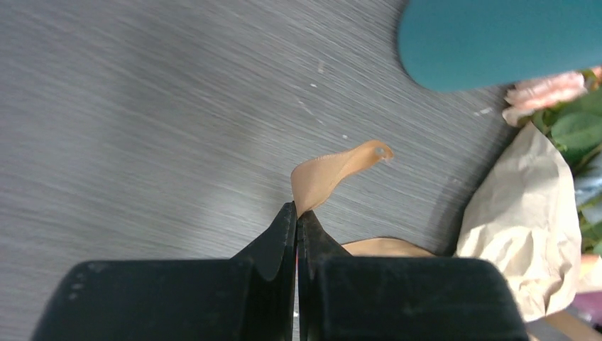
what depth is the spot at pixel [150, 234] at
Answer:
26.6 cm
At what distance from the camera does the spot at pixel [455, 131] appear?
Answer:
32.2 cm
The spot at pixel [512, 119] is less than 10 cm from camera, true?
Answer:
Nope
